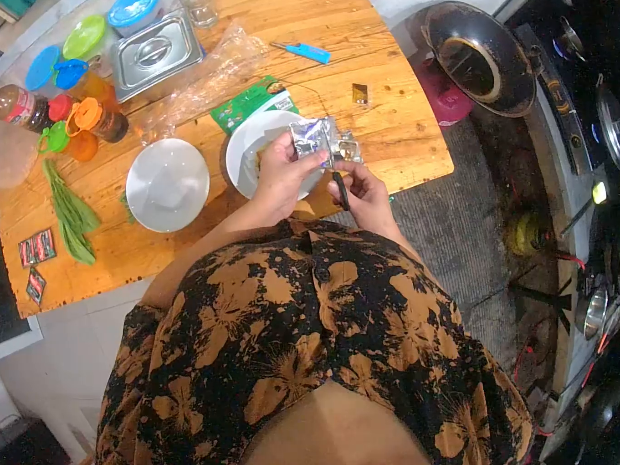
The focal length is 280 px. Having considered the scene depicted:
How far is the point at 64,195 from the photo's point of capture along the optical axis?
17.01 inches

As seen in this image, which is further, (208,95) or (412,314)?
(208,95)

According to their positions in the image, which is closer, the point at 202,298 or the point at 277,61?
the point at 202,298

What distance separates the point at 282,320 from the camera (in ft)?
0.699

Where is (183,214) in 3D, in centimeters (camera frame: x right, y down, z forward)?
(-21.2, -3.1, 43.8)

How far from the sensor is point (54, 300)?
0.445 metres

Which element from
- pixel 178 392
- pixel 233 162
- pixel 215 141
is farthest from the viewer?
pixel 215 141

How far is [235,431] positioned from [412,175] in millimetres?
501

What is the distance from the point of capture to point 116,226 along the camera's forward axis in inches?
18.47

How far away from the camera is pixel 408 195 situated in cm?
134.4

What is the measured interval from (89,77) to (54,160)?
24.7 centimetres

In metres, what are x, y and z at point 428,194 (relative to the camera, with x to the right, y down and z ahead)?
(0.613, -0.192, 1.342)

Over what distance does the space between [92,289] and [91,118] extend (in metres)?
0.359

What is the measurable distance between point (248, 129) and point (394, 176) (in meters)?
0.280

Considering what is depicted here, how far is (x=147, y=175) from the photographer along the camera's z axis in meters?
0.440

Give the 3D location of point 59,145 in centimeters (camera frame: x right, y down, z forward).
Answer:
(-47.7, -16.8, 35.6)

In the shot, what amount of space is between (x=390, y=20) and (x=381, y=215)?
33.94 inches

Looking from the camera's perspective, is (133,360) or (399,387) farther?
(133,360)

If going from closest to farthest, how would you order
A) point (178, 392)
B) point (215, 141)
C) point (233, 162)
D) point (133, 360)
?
point (178, 392), point (133, 360), point (233, 162), point (215, 141)

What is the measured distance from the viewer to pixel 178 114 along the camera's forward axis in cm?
44.9

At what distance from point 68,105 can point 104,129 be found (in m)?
0.113

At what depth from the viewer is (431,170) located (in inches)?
20.29

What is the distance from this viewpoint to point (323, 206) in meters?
0.505
